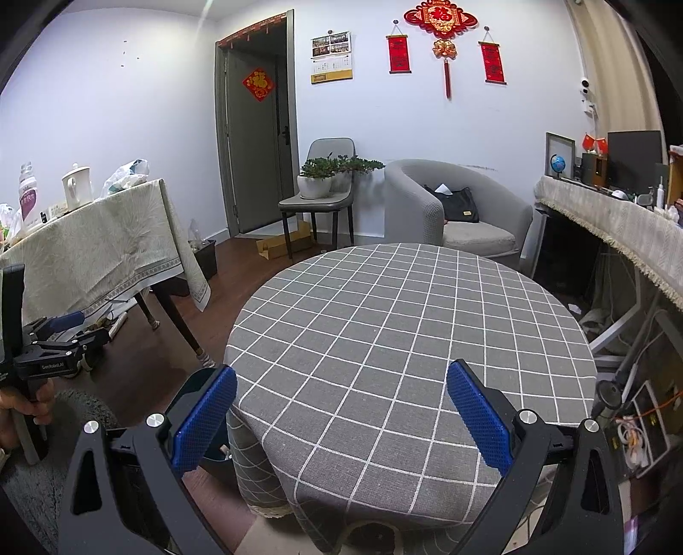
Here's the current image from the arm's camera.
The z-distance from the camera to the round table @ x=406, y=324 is 0.302 m.
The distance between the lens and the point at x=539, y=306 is 0.308 m.
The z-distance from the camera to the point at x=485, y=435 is 0.070 m.
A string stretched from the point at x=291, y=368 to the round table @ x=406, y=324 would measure 0.142 m.
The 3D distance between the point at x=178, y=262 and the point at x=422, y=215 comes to 0.857 m.
